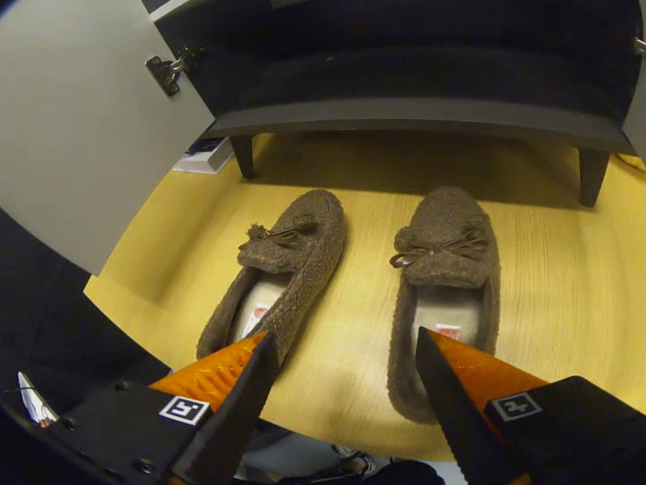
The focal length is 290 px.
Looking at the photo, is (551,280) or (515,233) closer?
(551,280)

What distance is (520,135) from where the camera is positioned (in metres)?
0.18

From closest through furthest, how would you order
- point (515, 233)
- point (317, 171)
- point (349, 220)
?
point (515, 233)
point (349, 220)
point (317, 171)

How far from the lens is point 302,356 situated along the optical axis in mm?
249

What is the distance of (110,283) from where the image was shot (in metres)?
0.38

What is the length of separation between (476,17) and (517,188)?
279mm

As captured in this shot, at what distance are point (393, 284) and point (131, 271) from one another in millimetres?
392

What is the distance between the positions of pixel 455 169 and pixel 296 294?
0.839ft

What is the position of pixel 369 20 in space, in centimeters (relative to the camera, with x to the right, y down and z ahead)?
(6.2, -36.6, 29.3)

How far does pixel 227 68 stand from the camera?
0.30m

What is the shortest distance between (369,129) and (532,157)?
23.9 cm

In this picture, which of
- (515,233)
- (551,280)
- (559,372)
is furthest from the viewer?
(515,233)

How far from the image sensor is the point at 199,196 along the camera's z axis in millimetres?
430

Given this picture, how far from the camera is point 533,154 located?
0.29 metres

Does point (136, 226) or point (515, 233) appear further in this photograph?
point (136, 226)

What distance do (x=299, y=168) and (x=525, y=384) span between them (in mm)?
388

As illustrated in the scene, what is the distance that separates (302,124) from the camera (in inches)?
10.27

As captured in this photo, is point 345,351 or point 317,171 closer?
point 345,351

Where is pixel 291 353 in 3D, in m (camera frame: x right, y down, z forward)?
(-0.031, 0.120, 0.253)

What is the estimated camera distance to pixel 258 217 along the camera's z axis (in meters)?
0.36

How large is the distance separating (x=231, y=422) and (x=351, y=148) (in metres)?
0.39

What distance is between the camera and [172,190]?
467mm

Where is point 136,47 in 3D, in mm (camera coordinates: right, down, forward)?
(-199, -214, 174)
